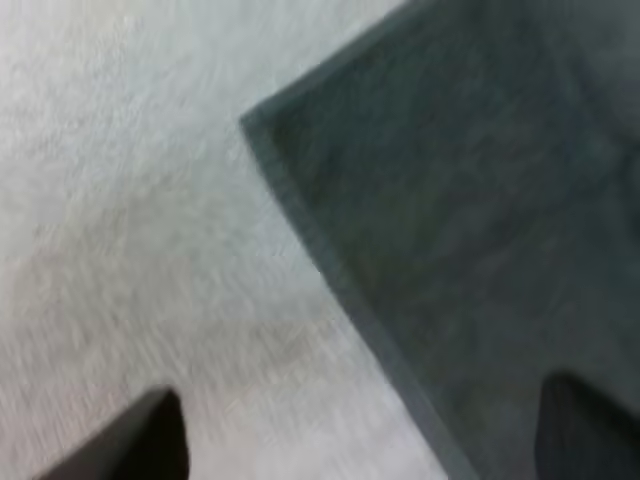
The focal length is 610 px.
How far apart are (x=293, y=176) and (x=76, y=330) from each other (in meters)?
0.153

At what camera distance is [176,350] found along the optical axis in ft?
1.144

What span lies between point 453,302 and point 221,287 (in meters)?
0.132

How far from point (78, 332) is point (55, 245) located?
0.052 meters

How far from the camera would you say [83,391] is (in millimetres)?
351

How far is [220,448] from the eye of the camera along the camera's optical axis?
1.129 feet

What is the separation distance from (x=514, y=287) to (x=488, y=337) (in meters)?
0.031

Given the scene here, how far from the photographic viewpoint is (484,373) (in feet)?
1.108

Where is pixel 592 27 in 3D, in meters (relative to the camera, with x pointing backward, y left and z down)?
(-0.342, -0.145, -0.124)

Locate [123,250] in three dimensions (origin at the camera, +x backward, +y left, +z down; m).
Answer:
(-0.354, 0.121, 0.000)

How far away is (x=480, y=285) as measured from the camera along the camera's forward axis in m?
0.340

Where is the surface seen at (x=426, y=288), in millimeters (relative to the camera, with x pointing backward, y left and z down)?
(-342, -53, 21)

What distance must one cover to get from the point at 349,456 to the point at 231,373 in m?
0.080

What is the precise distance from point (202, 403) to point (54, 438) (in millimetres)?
87

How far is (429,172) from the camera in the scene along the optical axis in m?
0.345

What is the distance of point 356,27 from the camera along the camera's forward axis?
0.350 meters

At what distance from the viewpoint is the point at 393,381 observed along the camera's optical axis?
34.0 centimetres

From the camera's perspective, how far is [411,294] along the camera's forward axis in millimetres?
342
